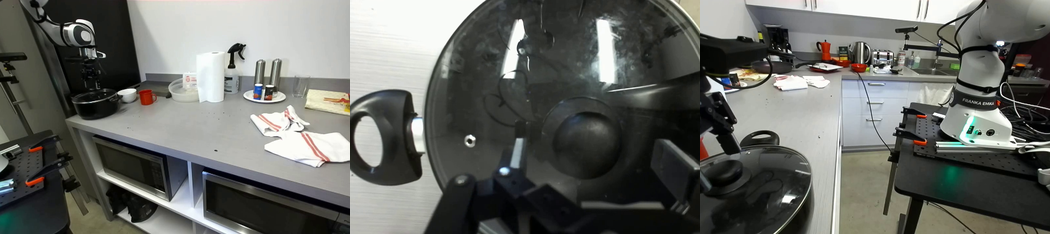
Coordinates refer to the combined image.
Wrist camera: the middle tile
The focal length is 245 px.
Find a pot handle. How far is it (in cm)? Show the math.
Location: (393, 144)
Opposite edges: (371, 93), (384, 185)
Size in the image = sqrt((384 - 371)**2 + (185 - 93)**2) = 93 px
True size ~ 7.8 cm
Depth = focal length * true size / size in the image = 245 * 7.8 / 93 = 20.5 cm
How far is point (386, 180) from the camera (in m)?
0.210
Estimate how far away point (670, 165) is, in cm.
14.3
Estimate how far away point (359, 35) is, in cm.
29.0
